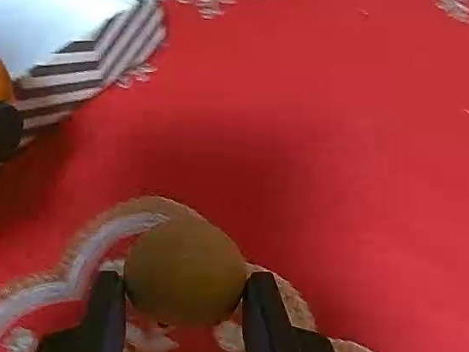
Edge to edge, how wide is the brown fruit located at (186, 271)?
0.026m
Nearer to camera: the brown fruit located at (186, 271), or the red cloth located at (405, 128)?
the brown fruit
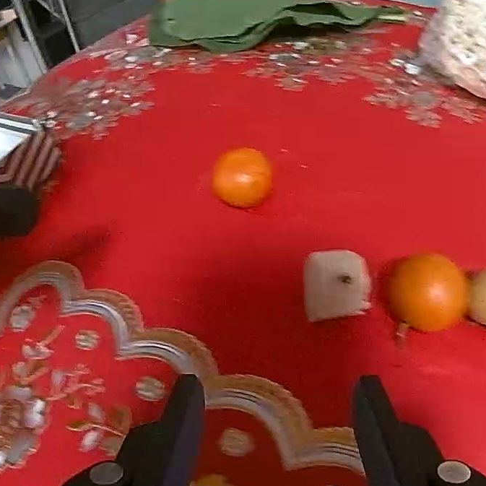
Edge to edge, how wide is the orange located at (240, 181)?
0.031m
